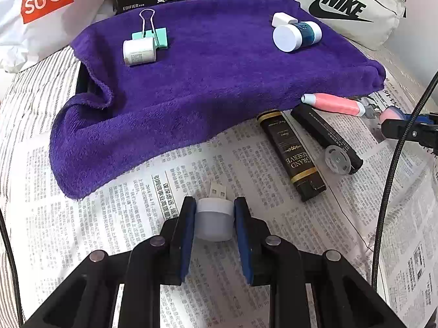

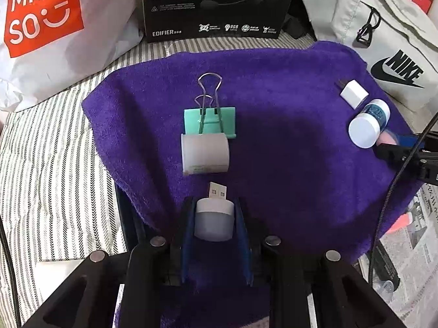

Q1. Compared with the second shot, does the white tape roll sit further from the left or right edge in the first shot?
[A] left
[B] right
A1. [B] right

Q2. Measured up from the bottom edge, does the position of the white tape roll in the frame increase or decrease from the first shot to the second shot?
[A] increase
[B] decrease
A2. [B] decrease

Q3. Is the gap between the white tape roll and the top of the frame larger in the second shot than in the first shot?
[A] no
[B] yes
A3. [B] yes

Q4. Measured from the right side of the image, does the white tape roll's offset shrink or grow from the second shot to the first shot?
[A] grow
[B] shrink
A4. [A] grow

